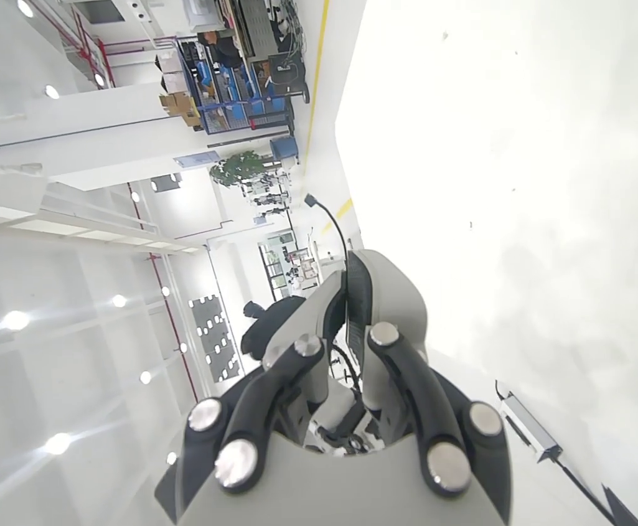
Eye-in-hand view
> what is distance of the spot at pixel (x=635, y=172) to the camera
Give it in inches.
6.1 inches.
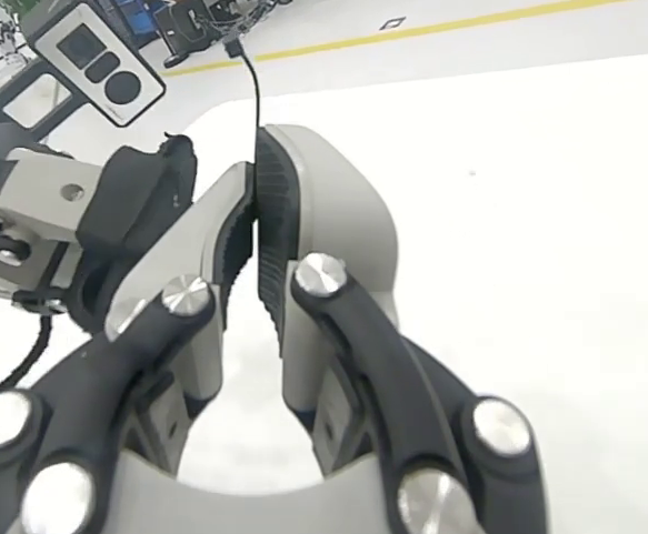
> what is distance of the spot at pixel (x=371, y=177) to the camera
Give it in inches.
19.4 inches.
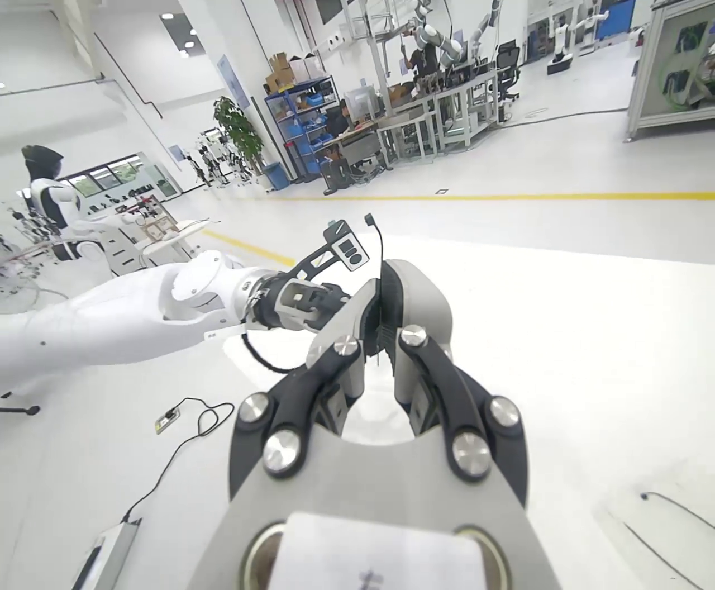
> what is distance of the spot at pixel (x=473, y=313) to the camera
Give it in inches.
19.3 inches.
